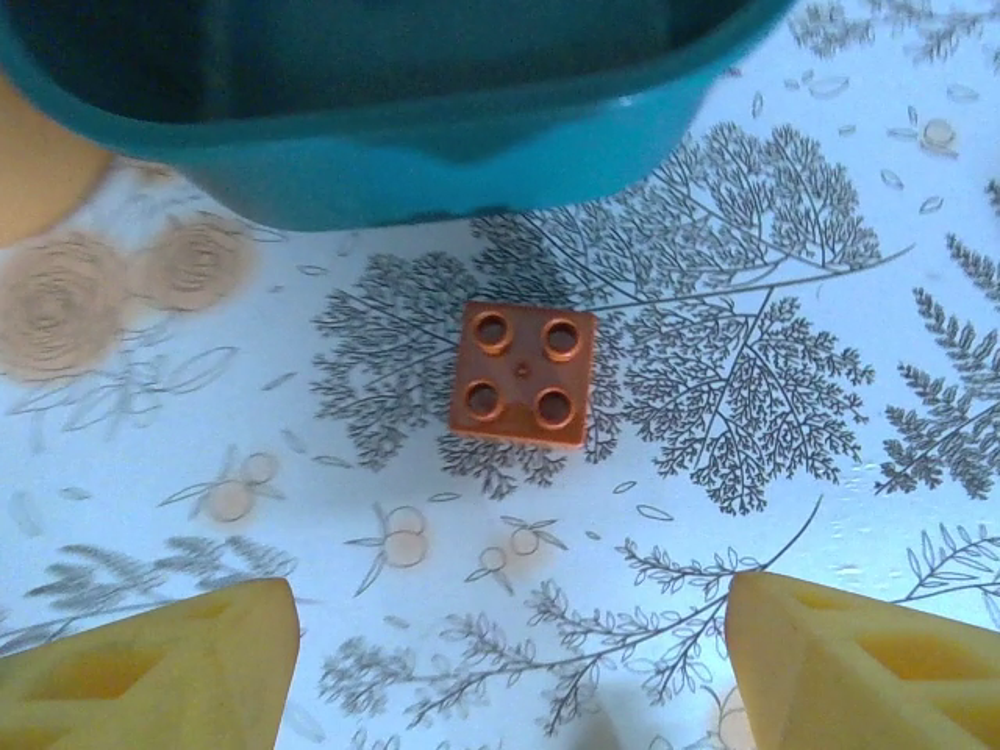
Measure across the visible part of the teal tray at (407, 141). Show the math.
Actual size ≈ 12.7 cm
Opposite edges: (50, 115), (694, 115)
Size in pixels = 694 - 50 = 644 px
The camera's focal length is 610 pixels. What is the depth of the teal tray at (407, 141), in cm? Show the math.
Distance from the camera = focal length × actual size / size in pixels = 610 × 12.7 / 644 = 12.0 cm
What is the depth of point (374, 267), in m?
0.169
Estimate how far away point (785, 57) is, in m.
0.175
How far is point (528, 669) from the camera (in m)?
0.147
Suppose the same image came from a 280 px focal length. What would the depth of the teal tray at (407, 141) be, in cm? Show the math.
Distance from the camera = focal length × actual size / size in pixels = 280 × 12.7 / 644 = 5.5 cm
